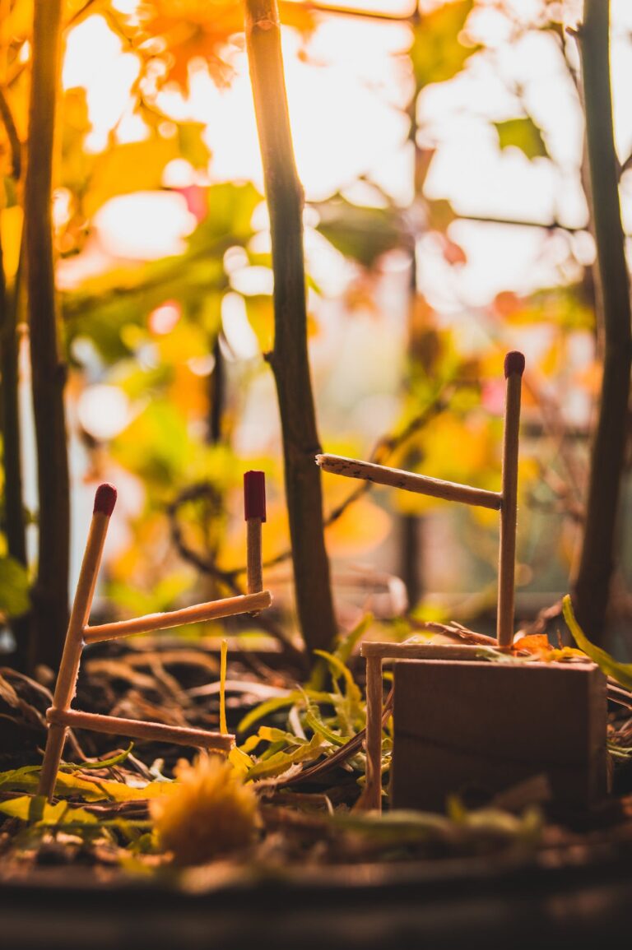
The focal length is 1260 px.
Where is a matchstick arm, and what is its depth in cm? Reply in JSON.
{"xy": [178, 618], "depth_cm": 17.6}
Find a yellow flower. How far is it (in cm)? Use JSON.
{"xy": [206, 811], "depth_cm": 15.8}
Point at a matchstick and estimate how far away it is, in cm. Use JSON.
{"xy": [77, 635], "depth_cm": 17.8}
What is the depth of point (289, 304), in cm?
22.8
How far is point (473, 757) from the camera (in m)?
0.168
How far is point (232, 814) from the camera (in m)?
0.158
